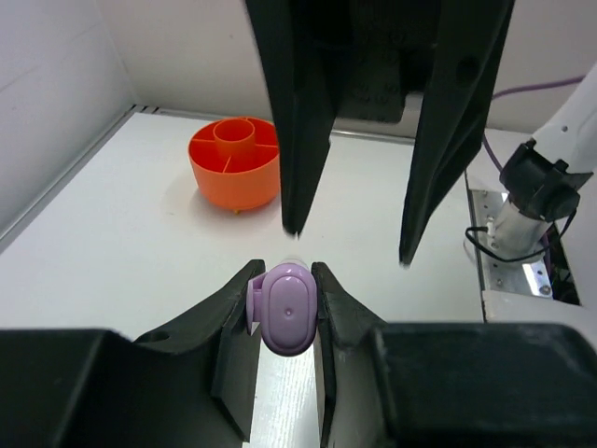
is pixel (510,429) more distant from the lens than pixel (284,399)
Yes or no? no
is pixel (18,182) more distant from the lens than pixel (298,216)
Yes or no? yes
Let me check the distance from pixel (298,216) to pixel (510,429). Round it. Measured point to point, pixel (298,216) and pixel (510,429) are 15 centimetres apart.
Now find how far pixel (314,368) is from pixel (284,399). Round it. From pixel (284,399) to pixel (314,368) it is 5 centimetres.
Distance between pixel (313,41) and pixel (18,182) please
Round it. Measured in 3D, the distance from pixel (313,41) to pixel (18,182) is 66 centimetres.
